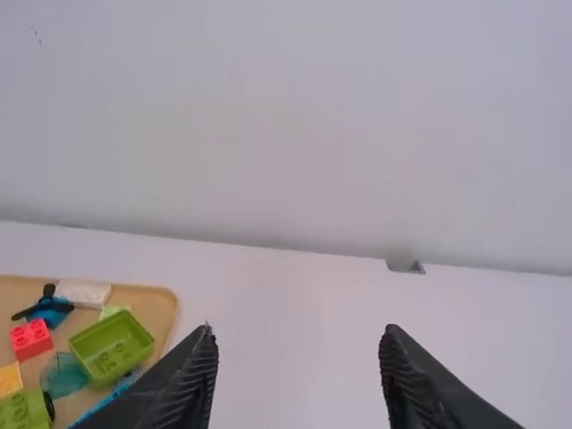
Is the wooden tray at pixel (156, 313) less than 300 mm from the camera?
nope
In this picture, how far from the camera is pixel (82, 400)? A rough figure will do.
roughly 343 mm
Can you tell how far pixel (324, 307) is from the camera? A rough figure will do.
roughly 497 mm
What's the depth of pixel (189, 307) in this frame? A rough figure will do.
roughly 461 mm
If I'm looking through this camera, how far away is pixel (556, 282)? A rough figure will do.
roughly 625 mm
